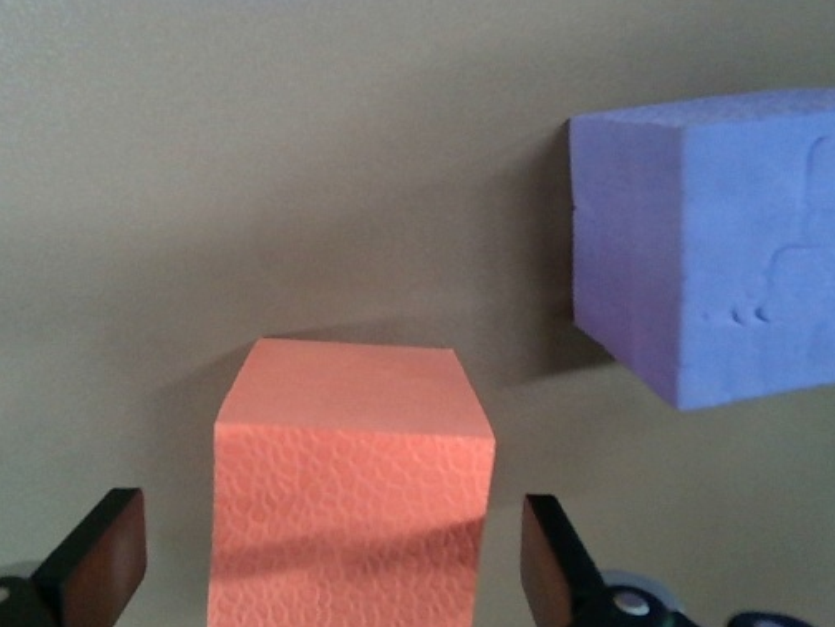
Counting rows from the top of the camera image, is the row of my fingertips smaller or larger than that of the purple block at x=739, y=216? larger
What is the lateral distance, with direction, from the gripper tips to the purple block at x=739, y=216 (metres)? 0.082 right
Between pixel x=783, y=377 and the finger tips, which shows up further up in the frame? pixel x=783, y=377
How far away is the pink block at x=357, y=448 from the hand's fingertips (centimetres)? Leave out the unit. 4.9
